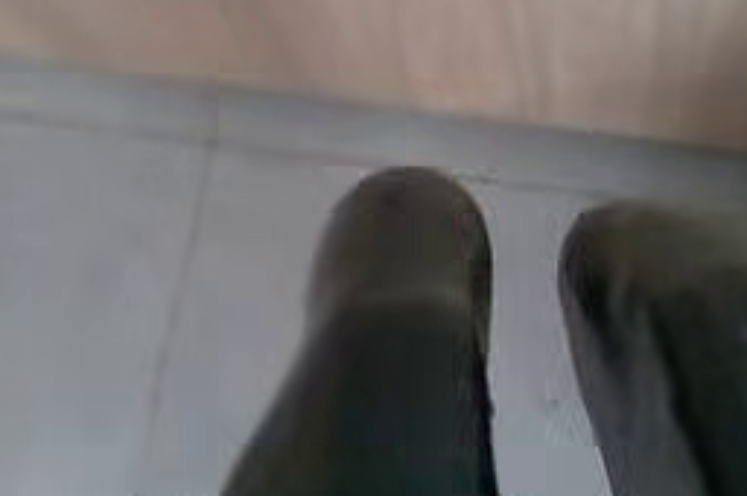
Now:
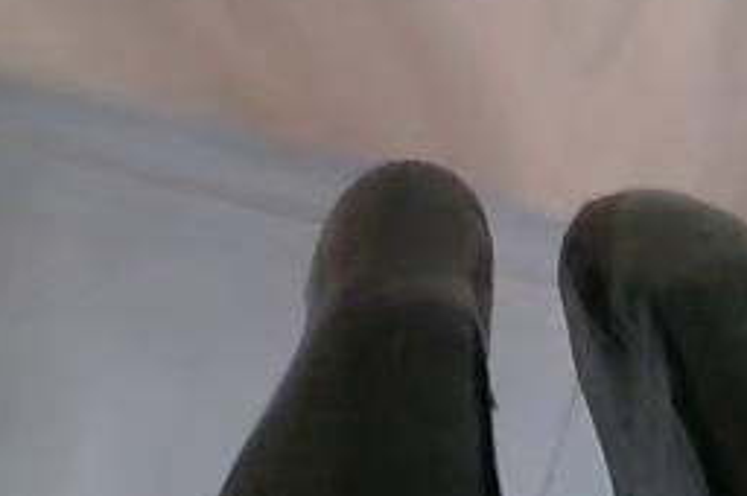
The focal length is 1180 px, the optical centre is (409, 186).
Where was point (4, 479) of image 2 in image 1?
out of view
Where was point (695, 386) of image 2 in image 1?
on the gripper
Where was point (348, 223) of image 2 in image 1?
on the gripper
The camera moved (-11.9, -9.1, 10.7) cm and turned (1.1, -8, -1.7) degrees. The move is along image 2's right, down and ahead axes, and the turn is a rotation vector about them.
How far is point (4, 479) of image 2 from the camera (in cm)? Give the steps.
Match in image 1: out of view, so can't triangulate
Depth by eye ≈ 69.7 cm
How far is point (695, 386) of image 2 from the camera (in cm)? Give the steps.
Match in image 1: it moves with the camera, so can't triangulate
Depth by eye ≈ 6.8 cm
